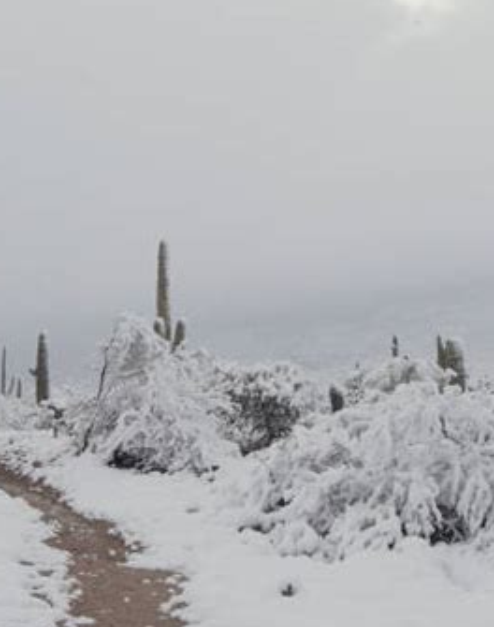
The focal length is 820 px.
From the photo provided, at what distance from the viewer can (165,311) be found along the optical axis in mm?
21285

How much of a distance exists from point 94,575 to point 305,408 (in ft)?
45.7

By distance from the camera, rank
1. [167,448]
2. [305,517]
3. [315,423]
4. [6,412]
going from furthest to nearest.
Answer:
[6,412] → [167,448] → [315,423] → [305,517]

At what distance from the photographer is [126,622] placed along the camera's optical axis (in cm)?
734

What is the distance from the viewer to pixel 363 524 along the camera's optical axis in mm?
9295

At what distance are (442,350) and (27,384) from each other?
4292cm

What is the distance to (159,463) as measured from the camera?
15821 mm

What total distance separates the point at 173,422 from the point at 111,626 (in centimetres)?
901

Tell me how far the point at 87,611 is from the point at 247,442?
14519 mm

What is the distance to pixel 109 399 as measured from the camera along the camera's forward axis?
16996 mm

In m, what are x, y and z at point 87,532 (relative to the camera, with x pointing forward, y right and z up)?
(11.32, -2.22, -3.03)

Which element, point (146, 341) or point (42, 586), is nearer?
point (42, 586)

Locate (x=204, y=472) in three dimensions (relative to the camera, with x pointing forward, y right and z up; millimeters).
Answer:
(15338, -789, -2969)

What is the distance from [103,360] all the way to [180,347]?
1.95 meters

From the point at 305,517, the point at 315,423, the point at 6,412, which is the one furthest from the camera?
the point at 6,412

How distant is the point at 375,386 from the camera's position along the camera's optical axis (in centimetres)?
1272

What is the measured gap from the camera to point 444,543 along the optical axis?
9028mm

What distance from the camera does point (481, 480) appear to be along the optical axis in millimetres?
9086

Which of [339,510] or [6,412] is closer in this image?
[339,510]

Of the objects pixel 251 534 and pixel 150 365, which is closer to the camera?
pixel 251 534

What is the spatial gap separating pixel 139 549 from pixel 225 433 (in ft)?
37.2

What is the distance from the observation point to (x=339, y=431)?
10713 millimetres

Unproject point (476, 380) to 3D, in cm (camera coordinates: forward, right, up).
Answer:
(1940, 531, -157)
